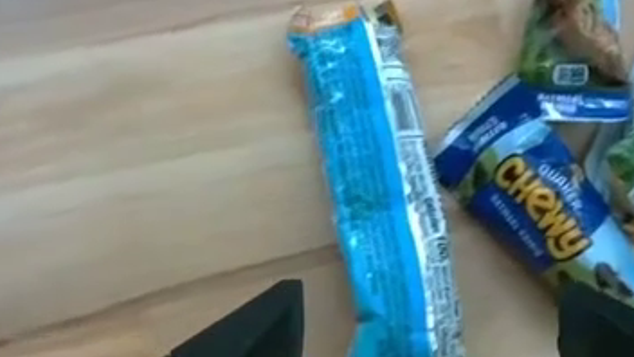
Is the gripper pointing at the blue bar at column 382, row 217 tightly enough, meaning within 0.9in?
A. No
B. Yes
B.

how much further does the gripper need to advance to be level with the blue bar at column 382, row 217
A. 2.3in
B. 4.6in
A.

